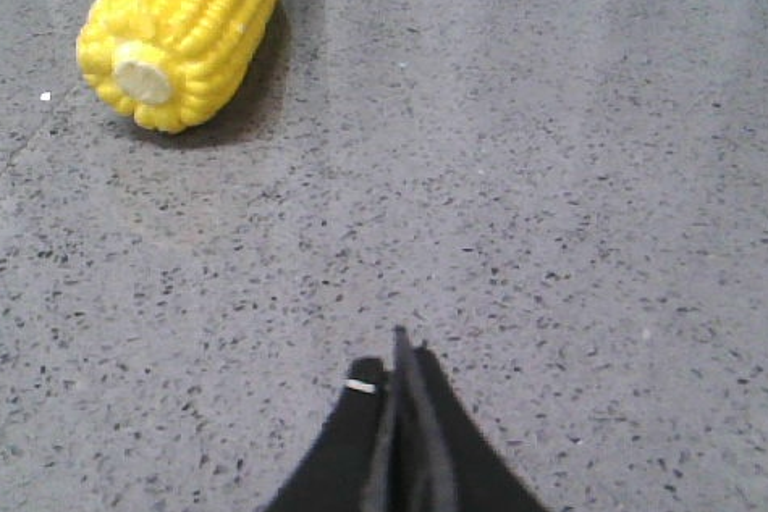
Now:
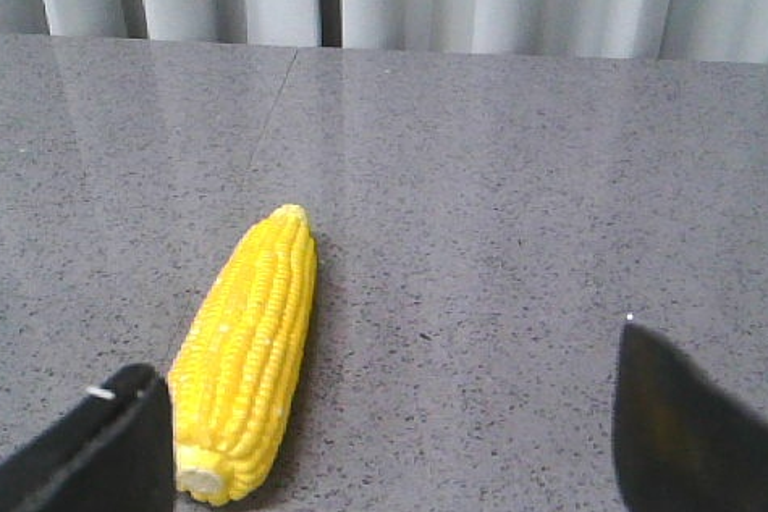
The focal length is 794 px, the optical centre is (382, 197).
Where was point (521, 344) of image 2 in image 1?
[523, 36]
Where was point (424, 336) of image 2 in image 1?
[412, 30]
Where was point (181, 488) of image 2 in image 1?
[123, 110]
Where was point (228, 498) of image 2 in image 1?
[180, 121]
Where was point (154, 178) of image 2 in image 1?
out of view
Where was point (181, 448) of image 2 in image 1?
[119, 46]
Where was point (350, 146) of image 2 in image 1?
out of view
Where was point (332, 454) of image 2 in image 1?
[304, 109]
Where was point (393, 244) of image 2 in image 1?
out of view
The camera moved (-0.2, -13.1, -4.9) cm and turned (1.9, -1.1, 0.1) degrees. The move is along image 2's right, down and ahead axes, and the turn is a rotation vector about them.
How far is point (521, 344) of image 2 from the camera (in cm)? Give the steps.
In image 1: (523, 36)
Lens distortion: small
With the camera's turn undone = (523, 36) rotated by (-1.9, 1.1, -0.1) degrees = (538, 62)
Disparity in y = 62 − 344 = -282 px
Pixels from centre = 62 − 197 = -135 px
Depth = (focal length × move down − pixels from centre × move ahead) ÷ disparity = (794 × (-13.1) − (-135) × (-4.9)) ÷ (-282) = (-10401.4 − 661.5) ÷ (-282) = -11062.9 ÷ (-282) = 39.2 cm
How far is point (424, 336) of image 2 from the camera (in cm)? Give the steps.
In image 1: (412, 30)
Lens distortion: small
With the camera's turn undone = (412, 30) rotated by (-1.9, 1.1, -0.1) degrees = (427, 57)
Disparity in y = 57 − 336 = -279 px
Pixels from centre = 57 − 197 = -140 px
Depth = (focal length × move down − pixels from centre × move ahead) ÷ disparity = (794 × (-13.1) − (-140) × (-4.9)) ÷ (-279) = (-10401.4 − 686) ÷ (-279) = -11087.4 ÷ (-279) = 39.7 cm
